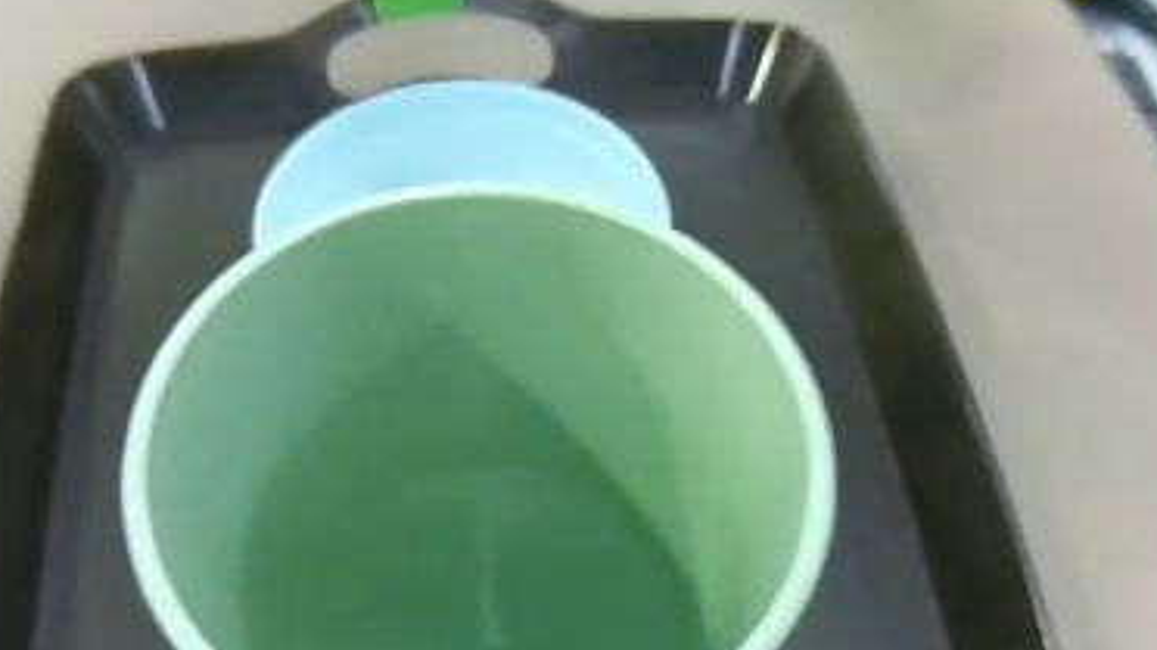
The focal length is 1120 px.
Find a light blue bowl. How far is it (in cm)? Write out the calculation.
Pixel: (511, 135)
Edges: (274, 168), (641, 151)
Apparent span = sqrt((641 - 274)^2 + (168 - 151)^2) = 367 px
True span: about 10.7 cm
Depth = focal length * true span / apparent span = 1120 * 10.7 / 367 = 32.7 cm
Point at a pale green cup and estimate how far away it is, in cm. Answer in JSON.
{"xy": [477, 461], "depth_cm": 19.1}
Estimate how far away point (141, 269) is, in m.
0.35
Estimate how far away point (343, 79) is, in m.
0.41
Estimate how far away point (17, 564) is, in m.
0.29
